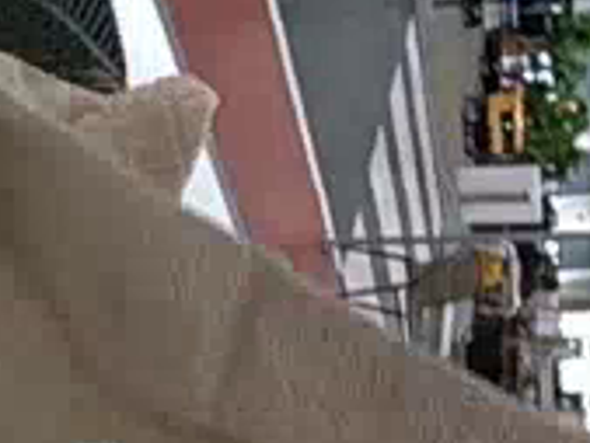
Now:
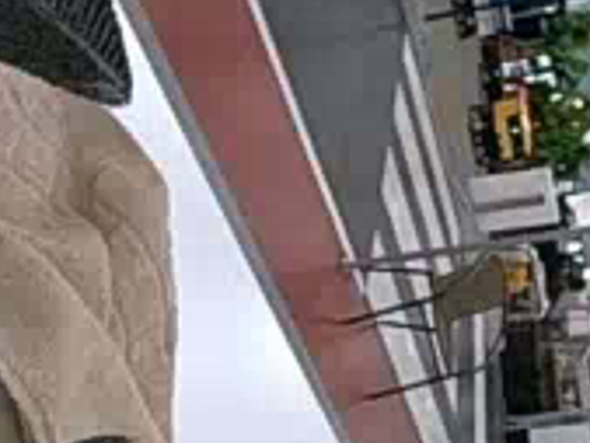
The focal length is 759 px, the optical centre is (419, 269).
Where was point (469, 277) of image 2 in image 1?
[446, 267]
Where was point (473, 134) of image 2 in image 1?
[465, 124]
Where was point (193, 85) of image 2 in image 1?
[195, 45]
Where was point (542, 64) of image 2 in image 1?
[542, 62]
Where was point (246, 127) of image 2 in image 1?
[242, 93]
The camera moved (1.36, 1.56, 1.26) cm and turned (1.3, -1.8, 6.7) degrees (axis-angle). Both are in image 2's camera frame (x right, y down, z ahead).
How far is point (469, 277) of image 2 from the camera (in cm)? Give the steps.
Same point in image 1: (446, 267)
Lens distortion: small
With the camera's turn undone = (446, 267) rotated by (-1.3, 1.8, -6.7) degrees = (470, 280)
Shift in y = 280 − 277 = 3 px, too small to triangulate
Estimated depth ≈ 373.6 cm
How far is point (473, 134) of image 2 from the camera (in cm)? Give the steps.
Same point in image 1: (465, 124)
Lens distortion: small
With the camera's turn undone = (465, 124) rotated by (-1.3, 1.8, -6.7) degrees = (472, 136)
Shift in y = 136 − 134 = 2 px, too small to triangulate
Estimated depth ≈ 848.1 cm
